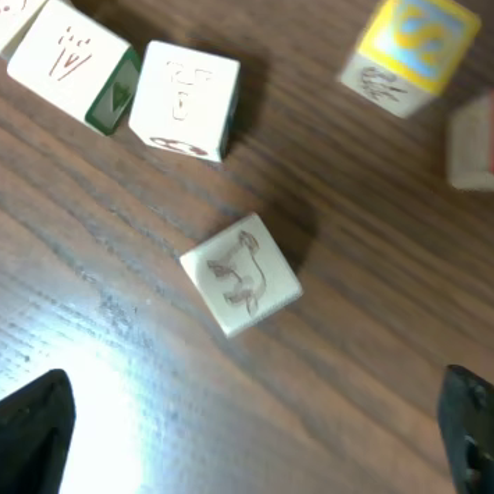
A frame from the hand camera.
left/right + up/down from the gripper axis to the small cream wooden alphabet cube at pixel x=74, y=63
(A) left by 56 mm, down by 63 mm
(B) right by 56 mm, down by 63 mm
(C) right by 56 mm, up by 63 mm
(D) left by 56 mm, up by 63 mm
(D)
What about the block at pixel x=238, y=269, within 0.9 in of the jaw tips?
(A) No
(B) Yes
(A)
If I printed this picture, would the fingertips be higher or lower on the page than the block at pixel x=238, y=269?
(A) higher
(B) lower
(B)
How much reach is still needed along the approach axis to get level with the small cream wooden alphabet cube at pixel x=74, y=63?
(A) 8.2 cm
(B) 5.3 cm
(A)
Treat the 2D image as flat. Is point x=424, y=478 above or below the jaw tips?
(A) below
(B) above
(A)
